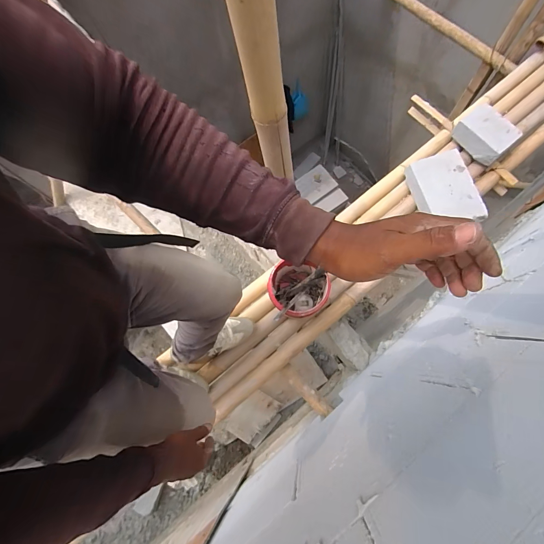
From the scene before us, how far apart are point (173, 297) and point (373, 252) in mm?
453

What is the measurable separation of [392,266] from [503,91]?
5.065ft

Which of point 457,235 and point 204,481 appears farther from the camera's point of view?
point 204,481

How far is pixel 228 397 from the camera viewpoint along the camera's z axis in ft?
3.38

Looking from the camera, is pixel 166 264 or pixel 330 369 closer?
pixel 166 264

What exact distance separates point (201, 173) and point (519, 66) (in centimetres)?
167.8

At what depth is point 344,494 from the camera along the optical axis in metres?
0.37

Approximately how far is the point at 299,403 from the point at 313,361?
22.2cm

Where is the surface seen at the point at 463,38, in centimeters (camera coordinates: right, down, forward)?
(89.6, -108.7, 141.9)

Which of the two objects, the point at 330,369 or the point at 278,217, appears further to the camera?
the point at 330,369

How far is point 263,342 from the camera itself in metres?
1.11

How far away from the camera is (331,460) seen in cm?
50.4

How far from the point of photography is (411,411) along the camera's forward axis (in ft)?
1.41

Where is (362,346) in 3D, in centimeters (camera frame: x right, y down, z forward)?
(34.4, 28.6, 113.1)

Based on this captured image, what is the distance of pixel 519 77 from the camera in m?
1.25

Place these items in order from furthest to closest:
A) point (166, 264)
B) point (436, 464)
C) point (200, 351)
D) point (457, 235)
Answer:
point (200, 351), point (166, 264), point (436, 464), point (457, 235)

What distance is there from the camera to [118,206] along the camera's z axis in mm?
1404

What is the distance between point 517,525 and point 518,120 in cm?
164.1

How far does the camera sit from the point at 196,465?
538mm

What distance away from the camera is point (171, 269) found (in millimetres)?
598

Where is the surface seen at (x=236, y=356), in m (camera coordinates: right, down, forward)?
(-0.125, 0.303, 1.097)

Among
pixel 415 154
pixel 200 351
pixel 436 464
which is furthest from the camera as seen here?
pixel 415 154

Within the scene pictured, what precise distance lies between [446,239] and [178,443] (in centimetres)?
52.7
